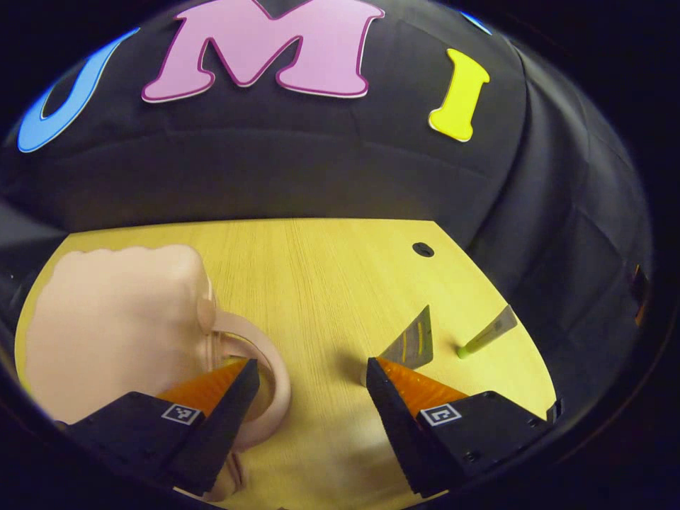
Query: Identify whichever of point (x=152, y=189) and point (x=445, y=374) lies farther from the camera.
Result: Point (x=152, y=189)
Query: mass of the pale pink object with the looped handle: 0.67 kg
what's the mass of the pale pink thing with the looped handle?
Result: its mass is 0.67 kg.
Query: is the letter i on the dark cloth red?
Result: no, it's yellow
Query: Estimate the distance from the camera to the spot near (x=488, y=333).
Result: 24.1 cm
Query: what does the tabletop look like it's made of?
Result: light wood
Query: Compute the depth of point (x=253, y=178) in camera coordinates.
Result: 39.4 cm
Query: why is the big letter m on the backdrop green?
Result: the letter m is actually pink, not green.
